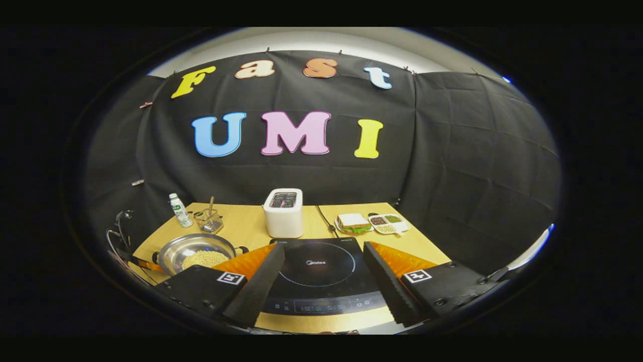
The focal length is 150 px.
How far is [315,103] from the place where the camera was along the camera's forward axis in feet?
2.037

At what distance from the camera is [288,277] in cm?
29.7

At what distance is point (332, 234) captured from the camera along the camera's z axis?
0.544 m

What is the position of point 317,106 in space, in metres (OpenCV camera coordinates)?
(-0.021, -0.484, 0.629)

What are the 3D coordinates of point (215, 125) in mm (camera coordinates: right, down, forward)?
(-557, -399, 554)

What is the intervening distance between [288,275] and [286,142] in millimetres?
626

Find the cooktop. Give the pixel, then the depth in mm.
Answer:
(316, 271), 324 mm

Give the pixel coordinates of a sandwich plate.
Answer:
[354, 222]

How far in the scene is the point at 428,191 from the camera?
2.577 ft

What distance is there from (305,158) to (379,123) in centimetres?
47.4

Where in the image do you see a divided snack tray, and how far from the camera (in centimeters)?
(390, 222), 58.1 centimeters

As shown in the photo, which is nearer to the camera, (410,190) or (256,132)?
(256,132)

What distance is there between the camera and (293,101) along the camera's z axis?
23.55 inches

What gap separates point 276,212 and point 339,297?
322 millimetres

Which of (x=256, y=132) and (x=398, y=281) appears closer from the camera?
(x=398, y=281)

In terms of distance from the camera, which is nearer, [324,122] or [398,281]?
[398,281]

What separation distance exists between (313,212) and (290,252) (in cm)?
32.9

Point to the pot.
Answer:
(173, 254)

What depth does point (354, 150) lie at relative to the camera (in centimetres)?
76.0

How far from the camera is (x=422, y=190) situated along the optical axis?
2.708ft

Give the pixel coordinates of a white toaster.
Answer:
(284, 213)

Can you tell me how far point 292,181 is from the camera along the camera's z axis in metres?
0.771
